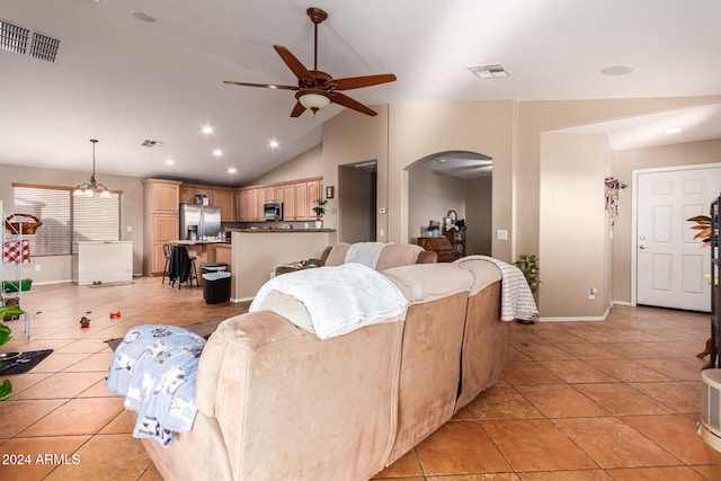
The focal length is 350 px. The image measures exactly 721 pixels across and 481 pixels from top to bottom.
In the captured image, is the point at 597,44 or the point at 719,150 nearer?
the point at 597,44

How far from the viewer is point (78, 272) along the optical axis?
7121mm

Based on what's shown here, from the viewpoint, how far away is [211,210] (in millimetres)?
8812

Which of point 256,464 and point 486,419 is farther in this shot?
point 486,419

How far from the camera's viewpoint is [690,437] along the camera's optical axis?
1937 mm

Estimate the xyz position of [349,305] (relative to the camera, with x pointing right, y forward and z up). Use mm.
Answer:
(-36, 1200, -223)

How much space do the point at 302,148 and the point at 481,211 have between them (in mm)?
4686

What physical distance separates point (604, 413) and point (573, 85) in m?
3.46

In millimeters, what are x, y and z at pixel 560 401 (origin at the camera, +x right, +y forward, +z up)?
(1329, 2342, -1071)

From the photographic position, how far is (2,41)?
3689 mm

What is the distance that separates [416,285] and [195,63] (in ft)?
15.0

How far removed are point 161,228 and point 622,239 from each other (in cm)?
909

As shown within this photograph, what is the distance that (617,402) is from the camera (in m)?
2.33

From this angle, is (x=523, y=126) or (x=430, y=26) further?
(x=523, y=126)

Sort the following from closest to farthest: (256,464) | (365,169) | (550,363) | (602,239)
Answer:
(256,464) → (550,363) → (602,239) → (365,169)

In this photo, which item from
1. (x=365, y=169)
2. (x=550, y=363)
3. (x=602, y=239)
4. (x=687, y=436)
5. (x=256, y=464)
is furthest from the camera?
(x=365, y=169)

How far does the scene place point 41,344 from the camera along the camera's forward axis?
340 centimetres

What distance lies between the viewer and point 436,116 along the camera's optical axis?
5.07 metres

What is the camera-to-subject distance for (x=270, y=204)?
8.58 m

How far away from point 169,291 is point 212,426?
6.10 m

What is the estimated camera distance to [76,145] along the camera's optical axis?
248 inches

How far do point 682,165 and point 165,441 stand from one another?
262 inches

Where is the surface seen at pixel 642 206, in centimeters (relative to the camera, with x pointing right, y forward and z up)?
(423, 528, 51)
